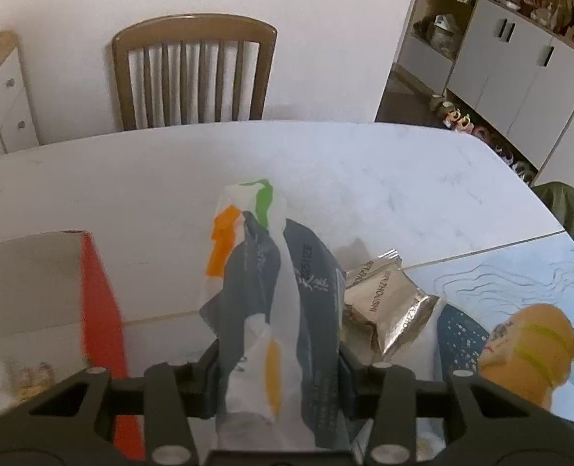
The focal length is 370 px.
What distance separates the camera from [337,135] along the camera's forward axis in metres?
0.591

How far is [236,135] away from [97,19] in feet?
1.973

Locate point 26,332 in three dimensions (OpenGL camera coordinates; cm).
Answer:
(-23.2, -8.3, -26.4)

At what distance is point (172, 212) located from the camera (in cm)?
43.5

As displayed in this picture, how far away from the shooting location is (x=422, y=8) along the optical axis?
2.203m

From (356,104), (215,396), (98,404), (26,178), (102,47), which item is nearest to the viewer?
(98,404)

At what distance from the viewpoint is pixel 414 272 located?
411 millimetres

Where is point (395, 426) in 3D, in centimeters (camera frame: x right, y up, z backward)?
(2.2, -4.0, -6.8)

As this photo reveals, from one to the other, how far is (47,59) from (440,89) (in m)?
2.346

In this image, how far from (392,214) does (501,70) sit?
1.956 meters

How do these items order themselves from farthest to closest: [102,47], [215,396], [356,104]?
[356,104]
[102,47]
[215,396]

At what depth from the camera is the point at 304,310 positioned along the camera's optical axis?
0.113 meters

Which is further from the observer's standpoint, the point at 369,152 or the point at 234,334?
the point at 369,152

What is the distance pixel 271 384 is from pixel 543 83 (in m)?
2.162

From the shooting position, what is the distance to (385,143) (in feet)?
1.972

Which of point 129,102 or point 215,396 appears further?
point 129,102

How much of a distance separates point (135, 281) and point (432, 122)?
228.4cm

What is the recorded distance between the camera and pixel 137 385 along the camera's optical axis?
0.087 m

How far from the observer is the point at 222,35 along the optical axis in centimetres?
84.1

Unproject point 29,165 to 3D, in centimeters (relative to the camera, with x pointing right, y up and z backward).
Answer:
(-34.5, 9.8, -41.0)

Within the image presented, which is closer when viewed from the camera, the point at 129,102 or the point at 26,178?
the point at 26,178

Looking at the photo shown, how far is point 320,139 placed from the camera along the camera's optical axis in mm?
573

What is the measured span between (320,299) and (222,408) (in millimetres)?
46
